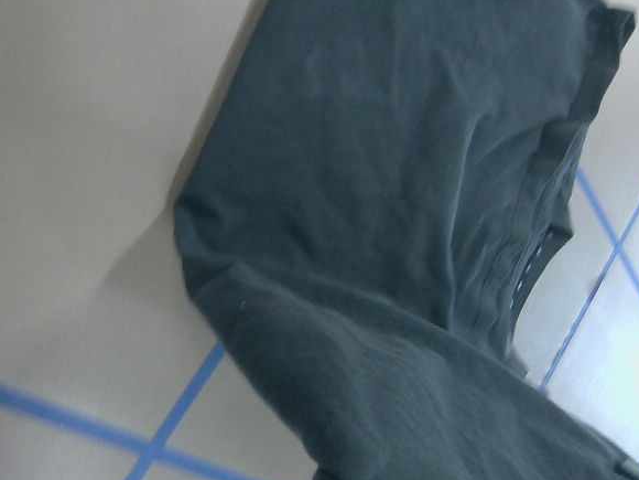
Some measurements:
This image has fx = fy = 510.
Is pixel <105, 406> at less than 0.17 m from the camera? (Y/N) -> N
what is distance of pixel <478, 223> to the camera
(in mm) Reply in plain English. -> Looking through the camera, pixel <478, 223> is about 438 mm away.
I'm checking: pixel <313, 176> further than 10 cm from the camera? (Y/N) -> Y
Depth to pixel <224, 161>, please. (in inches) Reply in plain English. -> In camera coordinates, pixel <224, 161> has a depth of 12 in.
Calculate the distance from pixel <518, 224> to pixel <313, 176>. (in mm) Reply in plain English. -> The estimated distance from pixel <313, 176> to pixel <518, 224> is 228 mm.
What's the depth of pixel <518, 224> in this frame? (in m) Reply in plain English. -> Pixel <518, 224> is at a depth of 0.46 m.
